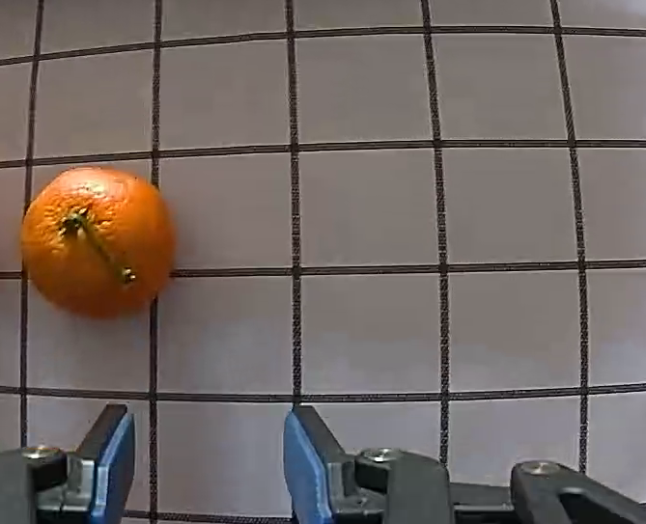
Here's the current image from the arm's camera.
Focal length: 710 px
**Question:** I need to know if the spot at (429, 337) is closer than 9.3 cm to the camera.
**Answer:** No

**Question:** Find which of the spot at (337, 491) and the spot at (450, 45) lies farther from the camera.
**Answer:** The spot at (450, 45)

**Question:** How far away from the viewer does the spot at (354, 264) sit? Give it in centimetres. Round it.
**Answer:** 20 cm

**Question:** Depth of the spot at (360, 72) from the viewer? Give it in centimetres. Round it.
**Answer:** 21 cm

